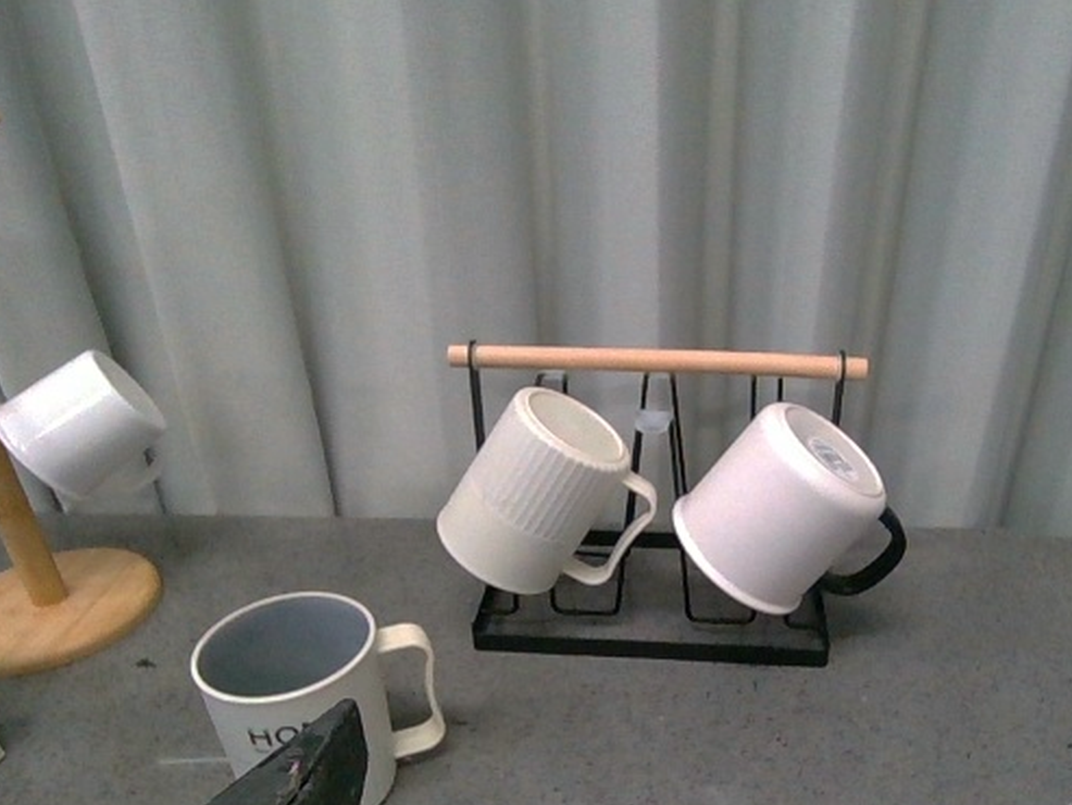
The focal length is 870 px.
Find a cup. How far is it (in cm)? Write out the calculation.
Position in the image: (288, 658)
Opposite edges: (195, 652), (441, 739)
Size in pixels = sqrt((441 - 195)**2 + (739 - 652)**2) = 261 px
Real size ~ 13.3 cm
Depth = focal length * real size / size in pixels = 870 * 13.3 / 261 = 44.3 cm
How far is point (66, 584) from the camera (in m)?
0.59
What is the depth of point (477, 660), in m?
0.55
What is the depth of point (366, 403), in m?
0.67
